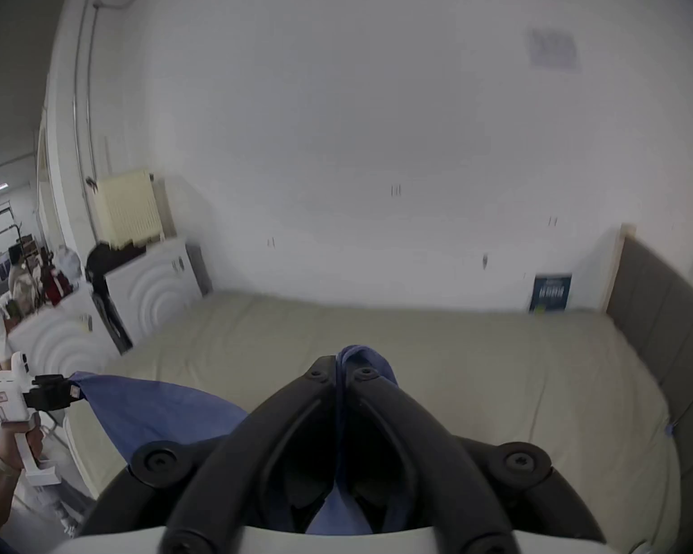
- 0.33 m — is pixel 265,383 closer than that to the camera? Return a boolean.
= false
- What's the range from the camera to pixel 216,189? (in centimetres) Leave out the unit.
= 127.4
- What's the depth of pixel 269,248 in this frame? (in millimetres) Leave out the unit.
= 1297
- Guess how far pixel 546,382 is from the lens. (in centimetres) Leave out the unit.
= 54.7
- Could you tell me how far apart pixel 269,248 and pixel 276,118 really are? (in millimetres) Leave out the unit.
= 655
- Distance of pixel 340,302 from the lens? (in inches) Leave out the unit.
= 49.6
